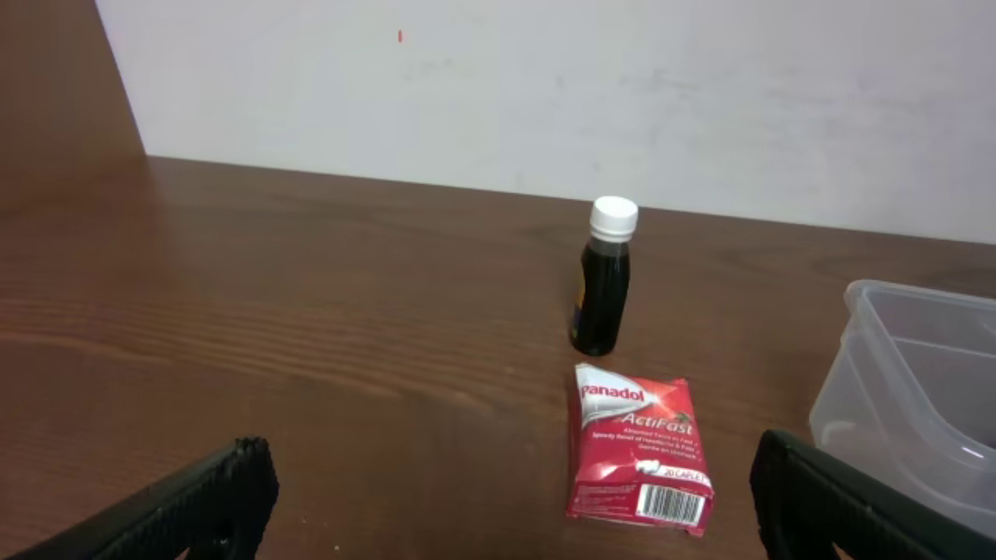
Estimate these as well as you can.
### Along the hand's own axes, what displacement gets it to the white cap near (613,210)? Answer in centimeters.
right: 7.1 cm, down: 2.8 cm and forward: 23.6 cm

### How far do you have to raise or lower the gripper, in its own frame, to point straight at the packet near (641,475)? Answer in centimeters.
down: 12.3 cm

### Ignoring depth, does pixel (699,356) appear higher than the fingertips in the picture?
yep

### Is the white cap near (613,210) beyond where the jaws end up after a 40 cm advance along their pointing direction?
nope

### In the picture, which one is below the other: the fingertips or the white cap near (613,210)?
the fingertips

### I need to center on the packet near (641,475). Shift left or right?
right

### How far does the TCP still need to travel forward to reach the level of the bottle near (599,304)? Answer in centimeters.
23.3 cm

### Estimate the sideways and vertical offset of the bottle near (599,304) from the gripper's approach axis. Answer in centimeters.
right: 6.7 cm and down: 9.4 cm

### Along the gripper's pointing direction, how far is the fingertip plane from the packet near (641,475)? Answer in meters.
0.111 m

